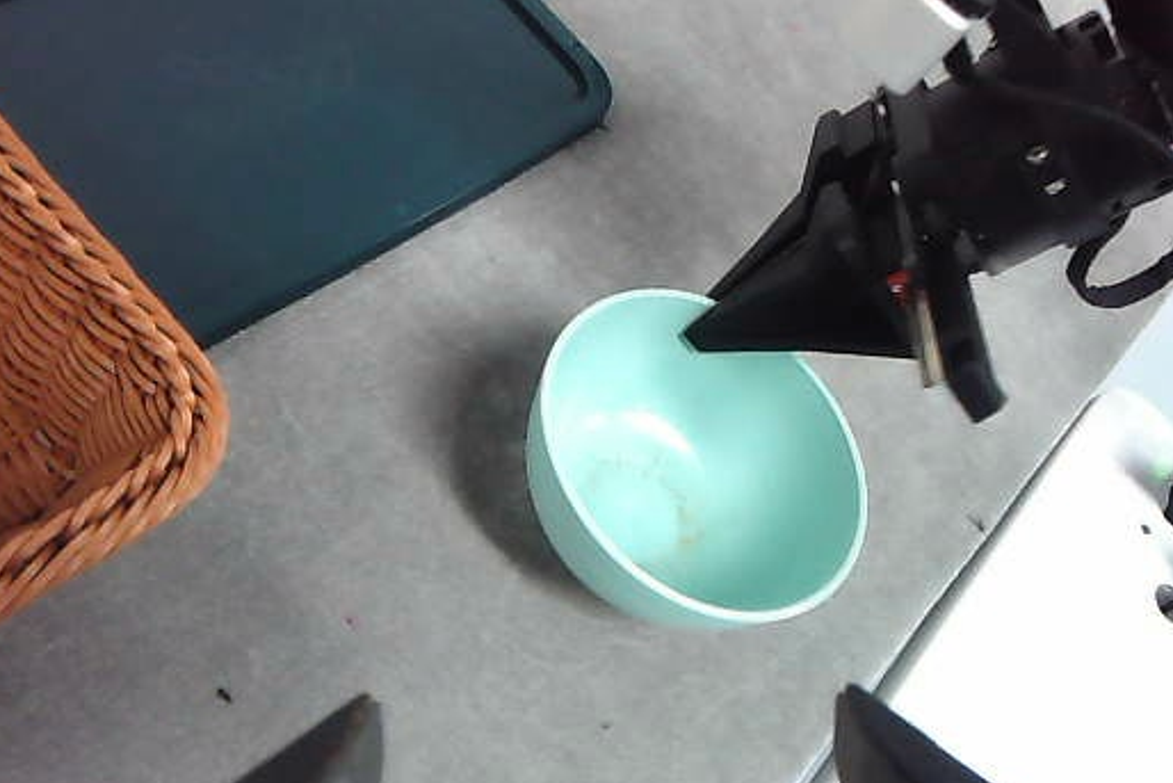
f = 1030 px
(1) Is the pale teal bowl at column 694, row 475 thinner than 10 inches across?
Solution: yes
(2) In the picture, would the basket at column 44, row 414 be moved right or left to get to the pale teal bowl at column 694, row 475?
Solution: right
